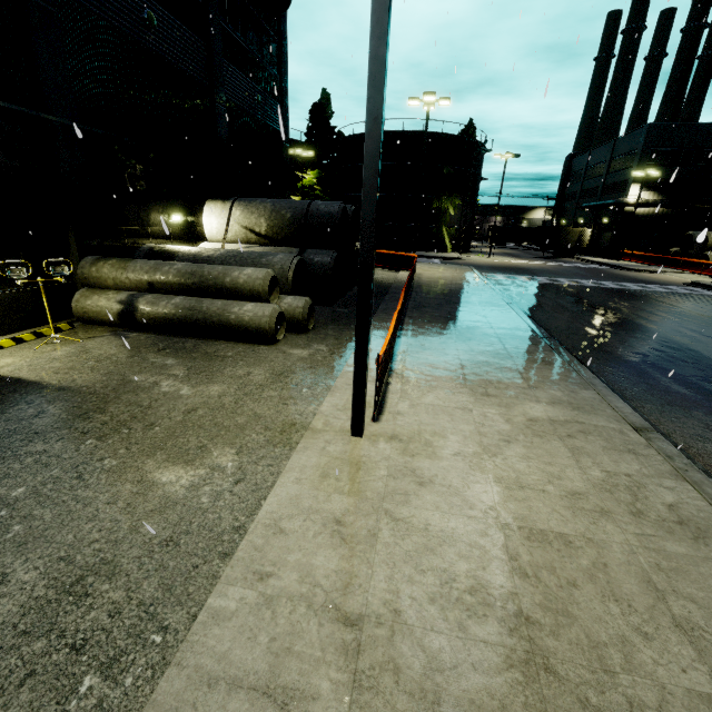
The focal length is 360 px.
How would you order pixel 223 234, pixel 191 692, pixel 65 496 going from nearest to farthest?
pixel 191 692 → pixel 65 496 → pixel 223 234

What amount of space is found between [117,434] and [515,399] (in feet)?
21.3

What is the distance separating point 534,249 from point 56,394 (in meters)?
69.5

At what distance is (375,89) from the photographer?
3.65 metres

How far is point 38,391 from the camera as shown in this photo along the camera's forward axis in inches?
246

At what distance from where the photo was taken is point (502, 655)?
2.58 meters

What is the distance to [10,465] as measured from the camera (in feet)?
14.5

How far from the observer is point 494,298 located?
15.8m

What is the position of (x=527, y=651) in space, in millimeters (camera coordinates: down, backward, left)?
(2171, -2617, -1264)

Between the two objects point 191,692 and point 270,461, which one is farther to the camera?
point 270,461

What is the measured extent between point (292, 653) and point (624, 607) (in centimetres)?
272

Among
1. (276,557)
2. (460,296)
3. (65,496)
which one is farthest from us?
(460,296)

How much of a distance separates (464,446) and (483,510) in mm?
1195

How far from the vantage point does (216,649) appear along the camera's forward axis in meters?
2.54

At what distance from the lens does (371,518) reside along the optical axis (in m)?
3.72

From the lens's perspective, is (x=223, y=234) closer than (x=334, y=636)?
No

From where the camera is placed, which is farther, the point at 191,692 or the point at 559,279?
the point at 559,279

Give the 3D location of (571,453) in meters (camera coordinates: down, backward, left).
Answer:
(1.37, -4.99, -3.02)

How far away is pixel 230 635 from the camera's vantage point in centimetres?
262

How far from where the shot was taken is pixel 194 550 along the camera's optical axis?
344 centimetres

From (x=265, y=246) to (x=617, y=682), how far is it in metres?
14.4

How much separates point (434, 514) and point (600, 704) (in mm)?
1765

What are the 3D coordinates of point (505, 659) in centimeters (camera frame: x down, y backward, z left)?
(218, -256, -108)
